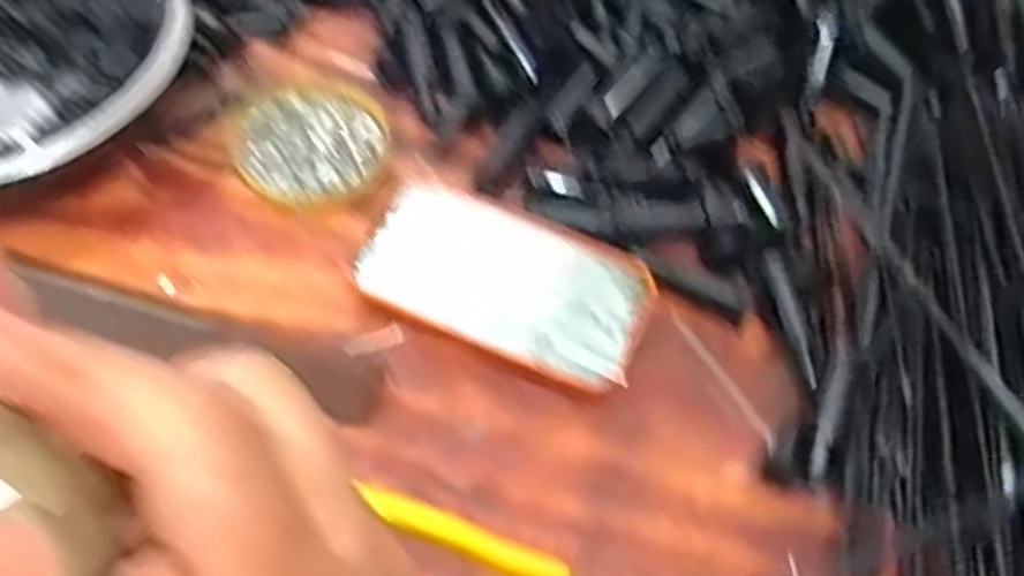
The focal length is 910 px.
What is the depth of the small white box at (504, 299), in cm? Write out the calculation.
Edges: (376, 231), (638, 339)
Physical size ≈ 14.3 cm
Apparent size = √((638 − 376)² + (339 − 231)²) = 283 px
Depth = focal length × physical size / apparent size = 910 × 14.3 / 283 = 46.0 cm
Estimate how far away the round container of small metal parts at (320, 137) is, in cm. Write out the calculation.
Edges: (229, 145), (392, 145)
Physical size ≈ 9.0 cm
Apparent size = 392 − 229 = 163 px
Depth = focal length × physical size / apparent size = 910 × 9.0 / 163 = 50.2 cm
